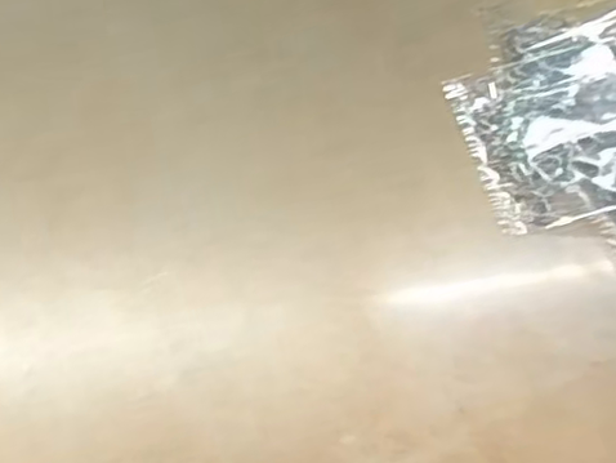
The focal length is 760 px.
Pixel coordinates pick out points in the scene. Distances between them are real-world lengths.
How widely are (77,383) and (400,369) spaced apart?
142mm

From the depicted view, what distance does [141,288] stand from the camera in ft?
1.120

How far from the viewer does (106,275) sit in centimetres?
34.1

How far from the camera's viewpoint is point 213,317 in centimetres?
34.1

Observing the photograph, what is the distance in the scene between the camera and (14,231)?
342 millimetres

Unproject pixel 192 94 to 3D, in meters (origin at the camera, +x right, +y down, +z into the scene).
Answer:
(-0.063, -0.072, 0.400)

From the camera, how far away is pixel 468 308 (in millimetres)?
374

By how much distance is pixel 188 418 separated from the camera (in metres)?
0.315

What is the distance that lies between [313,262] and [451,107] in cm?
12.8

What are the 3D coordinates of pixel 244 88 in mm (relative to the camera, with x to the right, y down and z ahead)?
(-36, -76, 408)

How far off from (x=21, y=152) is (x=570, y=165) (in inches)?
10.94

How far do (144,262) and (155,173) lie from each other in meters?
0.050

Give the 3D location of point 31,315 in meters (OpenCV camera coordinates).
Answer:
(-0.125, 0.038, 0.323)

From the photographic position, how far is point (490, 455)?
1.103ft

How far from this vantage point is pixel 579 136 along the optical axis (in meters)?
0.421

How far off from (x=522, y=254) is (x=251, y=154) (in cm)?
13.9

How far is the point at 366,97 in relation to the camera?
0.423m
